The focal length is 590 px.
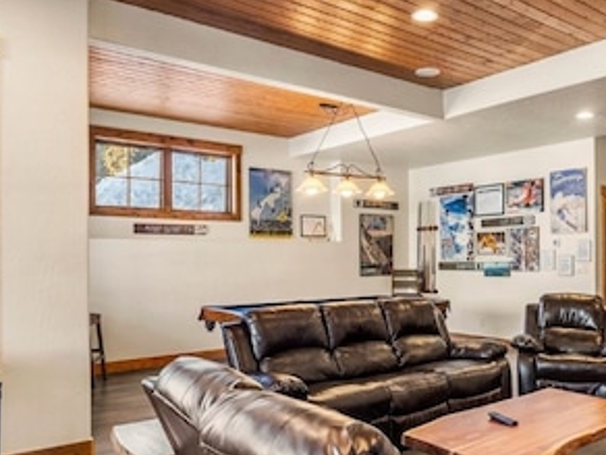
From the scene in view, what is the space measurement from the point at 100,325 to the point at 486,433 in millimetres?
5142

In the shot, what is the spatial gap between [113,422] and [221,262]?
319 cm

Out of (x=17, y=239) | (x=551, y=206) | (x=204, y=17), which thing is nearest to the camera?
(x=17, y=239)

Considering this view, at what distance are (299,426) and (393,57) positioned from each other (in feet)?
14.2

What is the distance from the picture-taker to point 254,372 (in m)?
3.91

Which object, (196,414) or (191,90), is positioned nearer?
(196,414)

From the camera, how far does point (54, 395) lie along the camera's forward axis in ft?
12.6

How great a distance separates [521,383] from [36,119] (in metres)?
3.79

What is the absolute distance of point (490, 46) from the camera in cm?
470

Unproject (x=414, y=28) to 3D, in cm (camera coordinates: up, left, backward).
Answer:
(151, -86, -441)

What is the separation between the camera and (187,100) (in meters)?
6.49

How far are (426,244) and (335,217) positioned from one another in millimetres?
1615

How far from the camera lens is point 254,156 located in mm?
8135

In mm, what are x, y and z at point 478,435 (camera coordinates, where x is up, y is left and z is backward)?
(-973, -828, -2639)

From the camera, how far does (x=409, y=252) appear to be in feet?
31.2

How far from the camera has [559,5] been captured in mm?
3838

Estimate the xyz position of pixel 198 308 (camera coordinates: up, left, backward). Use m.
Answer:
(-1.02, 1.25, -7.57)

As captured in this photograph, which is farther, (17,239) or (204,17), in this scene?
(204,17)

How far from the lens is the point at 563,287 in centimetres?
710

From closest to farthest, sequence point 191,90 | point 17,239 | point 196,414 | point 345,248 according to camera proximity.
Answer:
1. point 196,414
2. point 17,239
3. point 191,90
4. point 345,248

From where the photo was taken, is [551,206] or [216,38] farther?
[551,206]

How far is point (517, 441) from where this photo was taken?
2519mm

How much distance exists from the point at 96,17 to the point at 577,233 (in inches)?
225
